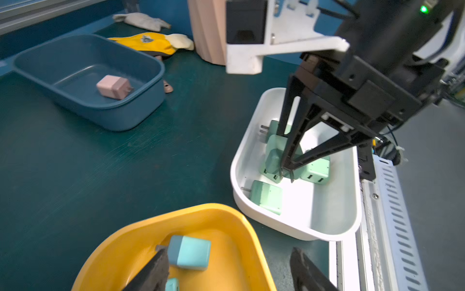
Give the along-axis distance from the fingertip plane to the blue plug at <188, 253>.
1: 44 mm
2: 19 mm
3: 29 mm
1: 44 mm
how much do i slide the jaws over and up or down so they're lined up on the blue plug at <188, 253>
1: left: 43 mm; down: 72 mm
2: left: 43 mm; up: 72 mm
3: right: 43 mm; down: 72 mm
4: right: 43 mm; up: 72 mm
1: left: 43 mm; down: 72 mm
